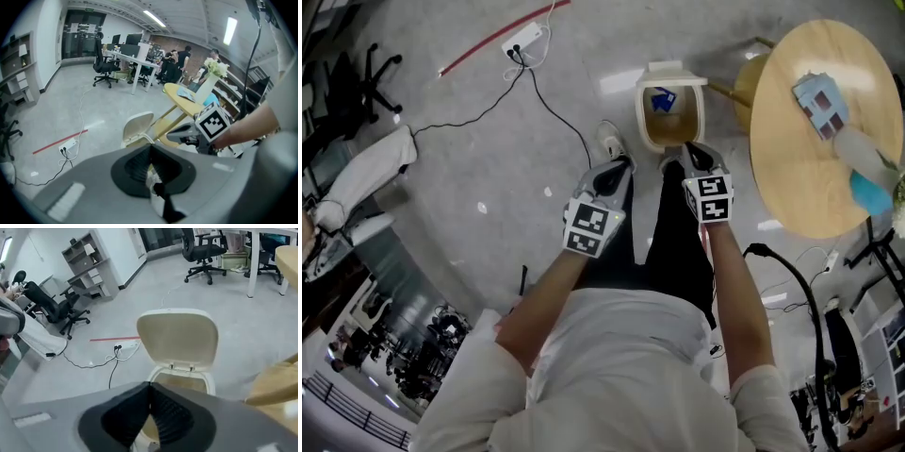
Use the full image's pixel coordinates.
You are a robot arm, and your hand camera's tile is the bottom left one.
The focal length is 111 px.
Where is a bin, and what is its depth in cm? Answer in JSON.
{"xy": [180, 341], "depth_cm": 25.3}
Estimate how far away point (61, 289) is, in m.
2.371
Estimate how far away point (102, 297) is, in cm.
204.6
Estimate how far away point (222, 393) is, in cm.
53.0
